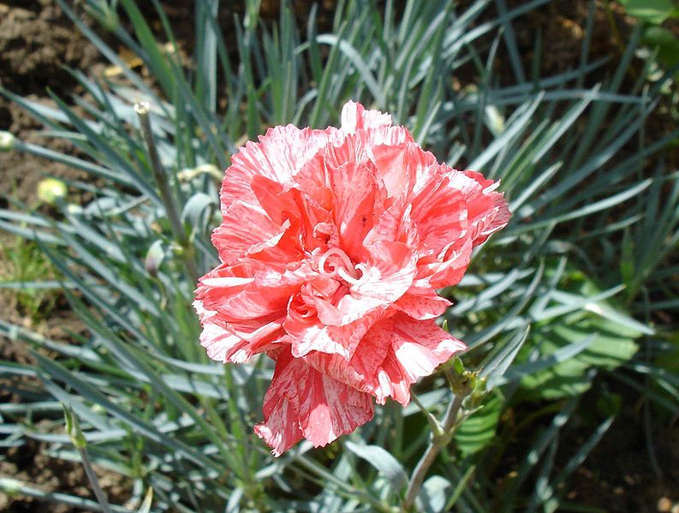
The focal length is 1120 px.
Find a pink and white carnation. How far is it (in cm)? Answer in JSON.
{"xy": [338, 269], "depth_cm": 23.0}
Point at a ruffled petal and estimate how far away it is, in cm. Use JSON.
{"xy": [309, 406], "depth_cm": 22.4}
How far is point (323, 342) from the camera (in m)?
0.215
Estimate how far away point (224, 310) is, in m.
0.223
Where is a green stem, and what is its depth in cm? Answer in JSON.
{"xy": [165, 189], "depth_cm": 27.2}
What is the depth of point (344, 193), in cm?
22.6
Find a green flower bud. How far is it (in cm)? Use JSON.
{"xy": [74, 428], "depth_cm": 24.7}
